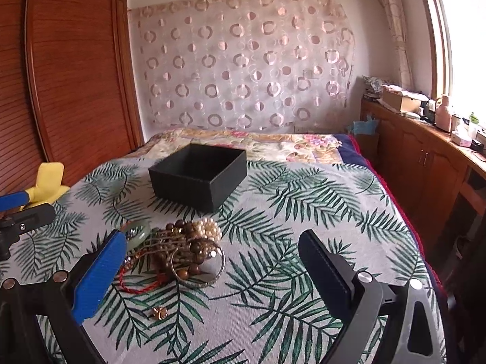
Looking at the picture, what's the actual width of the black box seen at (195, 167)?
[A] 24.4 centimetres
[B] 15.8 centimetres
[B]
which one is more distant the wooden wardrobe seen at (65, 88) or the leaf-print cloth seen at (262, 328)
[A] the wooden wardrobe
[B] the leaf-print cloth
[A]
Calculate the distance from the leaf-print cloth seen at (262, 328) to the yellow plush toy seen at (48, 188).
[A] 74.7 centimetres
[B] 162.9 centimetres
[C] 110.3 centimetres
[A]
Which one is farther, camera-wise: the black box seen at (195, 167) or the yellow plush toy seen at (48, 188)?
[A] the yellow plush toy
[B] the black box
[A]
